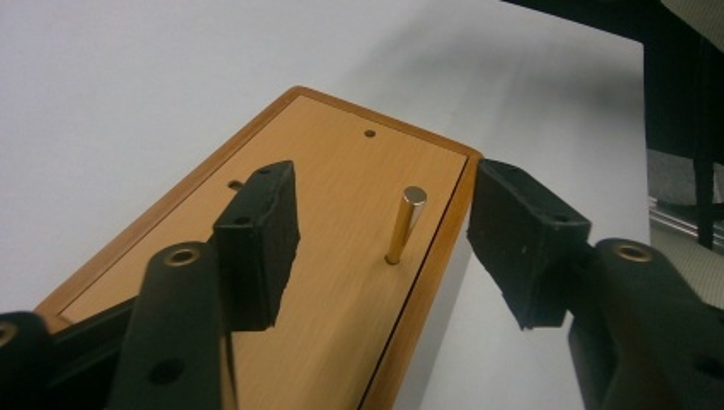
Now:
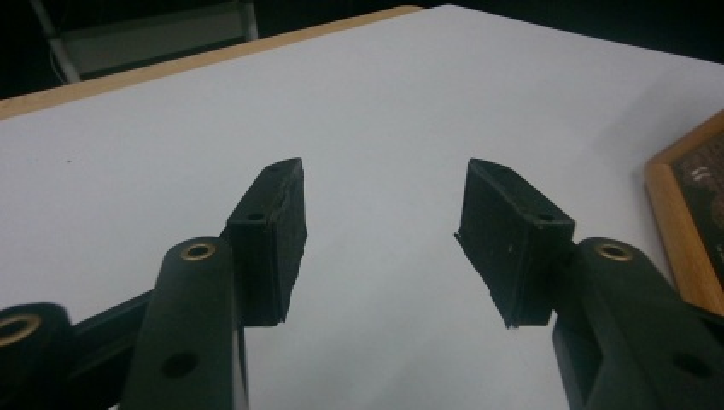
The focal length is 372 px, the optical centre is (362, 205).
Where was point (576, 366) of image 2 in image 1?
on the gripper
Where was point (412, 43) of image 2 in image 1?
out of view
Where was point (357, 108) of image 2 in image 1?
[47, 112]
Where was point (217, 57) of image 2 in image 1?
out of view
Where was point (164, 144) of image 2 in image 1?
out of view
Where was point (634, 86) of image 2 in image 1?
[421, 35]
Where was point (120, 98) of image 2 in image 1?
out of view
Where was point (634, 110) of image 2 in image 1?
[414, 69]
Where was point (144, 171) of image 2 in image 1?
out of view
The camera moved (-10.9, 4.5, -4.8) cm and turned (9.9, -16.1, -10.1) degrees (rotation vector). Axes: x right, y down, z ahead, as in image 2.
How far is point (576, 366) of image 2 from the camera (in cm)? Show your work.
Match in image 1: it moves with the camera, so can't triangulate
Estimated depth ≈ 7.0 cm
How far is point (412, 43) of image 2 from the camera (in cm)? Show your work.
Match in image 1: out of view, so can't triangulate
Estimated depth ≈ 46.9 cm
